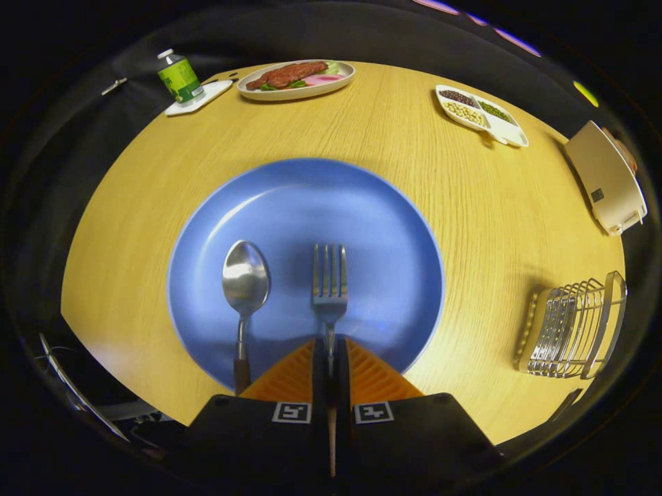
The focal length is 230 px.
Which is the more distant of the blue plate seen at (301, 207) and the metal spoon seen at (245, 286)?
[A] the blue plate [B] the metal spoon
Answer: A
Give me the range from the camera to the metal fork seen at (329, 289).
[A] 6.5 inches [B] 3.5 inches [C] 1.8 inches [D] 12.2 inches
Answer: A
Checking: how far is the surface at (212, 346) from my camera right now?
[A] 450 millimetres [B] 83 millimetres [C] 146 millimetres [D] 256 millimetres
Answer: C
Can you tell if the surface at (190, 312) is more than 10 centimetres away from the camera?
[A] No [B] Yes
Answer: B
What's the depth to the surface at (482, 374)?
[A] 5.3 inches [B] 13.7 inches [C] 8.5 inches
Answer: A
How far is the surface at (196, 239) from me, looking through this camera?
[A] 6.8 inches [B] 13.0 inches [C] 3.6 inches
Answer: A
